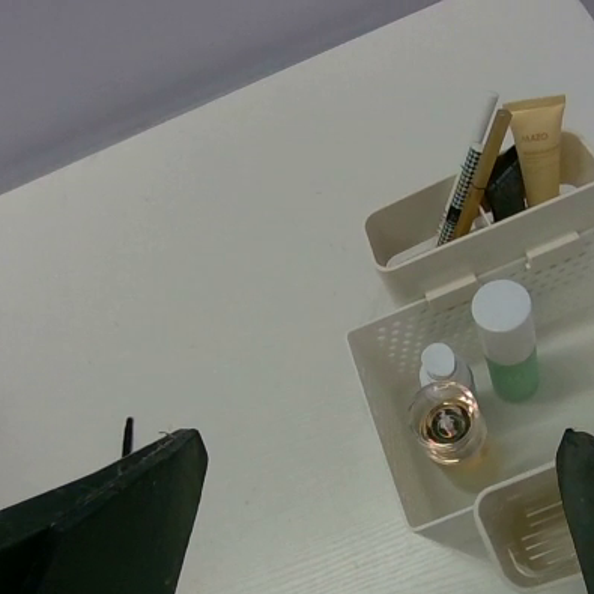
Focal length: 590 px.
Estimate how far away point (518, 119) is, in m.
0.29
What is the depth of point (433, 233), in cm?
35.0
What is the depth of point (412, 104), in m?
0.52
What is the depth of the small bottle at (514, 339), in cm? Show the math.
Actual span ≈ 2.8 cm
Endpoints: (482, 343), (534, 337)
Apparent span = √((534 − 482)² + (343 − 337)²) = 52 px
Distance from the camera = focal length × actual span / apparent span = 590 × 2.8 / 52 = 31.8 cm
